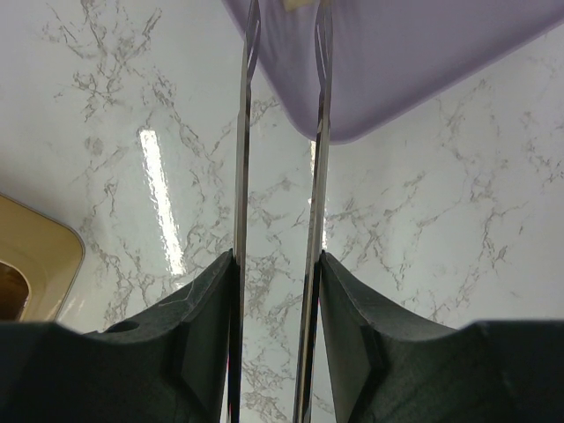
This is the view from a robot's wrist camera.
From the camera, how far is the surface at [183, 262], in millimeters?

Roughly 261 mm

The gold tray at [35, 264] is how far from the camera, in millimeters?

Roughly 207 mm

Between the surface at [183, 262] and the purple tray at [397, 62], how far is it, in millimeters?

Roughly 203 mm

